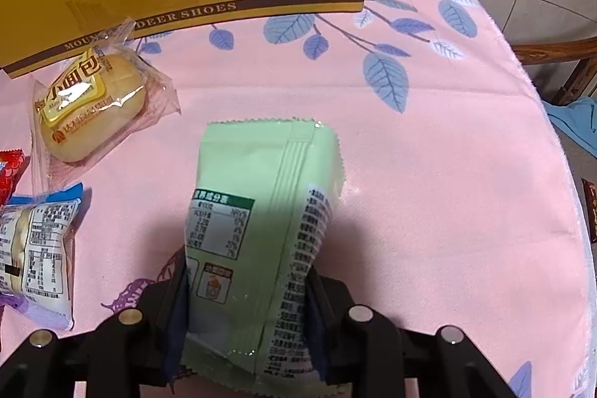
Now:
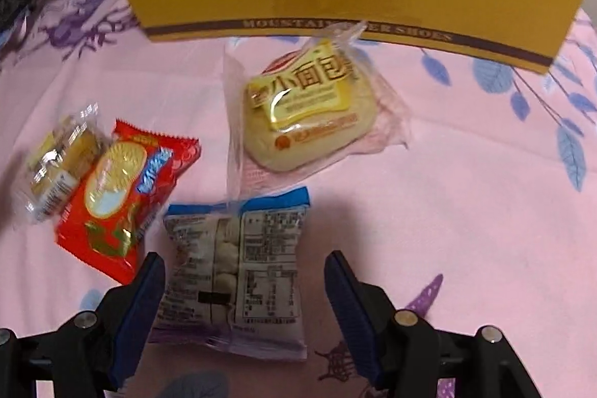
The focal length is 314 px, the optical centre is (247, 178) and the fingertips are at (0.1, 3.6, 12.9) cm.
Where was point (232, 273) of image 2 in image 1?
[22, 251]
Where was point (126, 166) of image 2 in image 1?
out of view
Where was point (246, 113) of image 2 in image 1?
[41, 121]
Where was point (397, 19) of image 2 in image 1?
[176, 6]
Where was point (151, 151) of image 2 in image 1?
out of view
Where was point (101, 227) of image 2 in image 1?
out of view
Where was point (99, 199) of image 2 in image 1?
out of view
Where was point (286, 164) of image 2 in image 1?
[74, 154]
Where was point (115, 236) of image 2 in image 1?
out of view
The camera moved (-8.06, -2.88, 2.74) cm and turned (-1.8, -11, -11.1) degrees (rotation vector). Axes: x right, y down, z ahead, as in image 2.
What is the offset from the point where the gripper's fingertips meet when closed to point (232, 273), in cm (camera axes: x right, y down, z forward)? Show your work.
Match in image 1: (22, 251)
Lens distortion: too large to triangulate
Depth ≈ 12.5 cm
Right of the camera = (x − centre x) × depth / focal length = (232 − 247) × 12.5 / 314 = -0.6 cm
Down from the camera = (y − centre y) × depth / focal length = (273 − 178) × 12.5 / 314 = 3.8 cm
From the fingertips = (right, down, depth) − fingertips = (-0.6, 3.8, 12.5) − (0.1, 3.6, 12.9) = (-0.7, 0.2, -0.4) cm
Would closing now pinch that exact spot? yes
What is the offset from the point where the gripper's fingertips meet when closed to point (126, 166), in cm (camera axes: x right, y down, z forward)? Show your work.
Match in image 1: out of view, so can't triangulate
Depth ≈ 15.4 cm
Right of the camera ≈ -6.2 cm
Down from the camera ≈ -0.6 cm
From the fingertips = (right, down, depth) − fingertips = (-6.2, -0.6, 15.4) − (0.1, 3.6, 12.9) = (-6.3, -4.2, 2.5) cm
Would closing now pinch that exact spot? no
